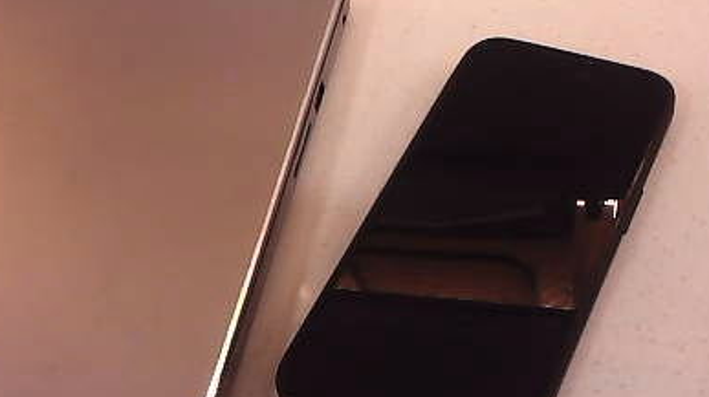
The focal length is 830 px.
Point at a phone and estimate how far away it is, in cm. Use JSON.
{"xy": [425, 359], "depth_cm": 25.0}
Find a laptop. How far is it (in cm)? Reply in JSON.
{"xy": [35, 169], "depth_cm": 31.8}
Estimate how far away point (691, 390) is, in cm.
24.1
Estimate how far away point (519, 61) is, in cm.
31.7
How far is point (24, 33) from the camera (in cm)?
37.2
